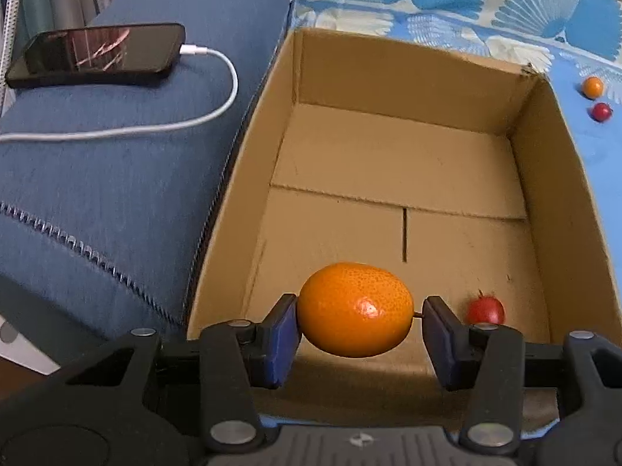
**Question:** To push the open cardboard box at [559, 183] off the nearer of the photo's left and right edges, which side of it do I poke, right or left?
A) right
B) left
**Answer:** B

**Question:** Which side border of the image, left or right, has more space between it and the phone at [97, 54]?
A) left
B) right
**Answer:** B

**Question:** If a text caption were centered exactly between the orange mandarin at [356, 310] and the red cherry tomato at [486, 311], on which side of the caption would the red cherry tomato at [486, 311] be: right or left?
A) left
B) right
**Answer:** B

**Question:** If the column index for the orange mandarin at [356, 310] were accidentally copied from the red cherry tomato at [486, 311], would it be too small or too large, with columns numbered left to right?
A) too small
B) too large
**Answer:** B

**Question:** If the left half of the photo were blacked out, could you still see the part of the open cardboard box at [559, 183]?
A) no
B) yes
**Answer:** B

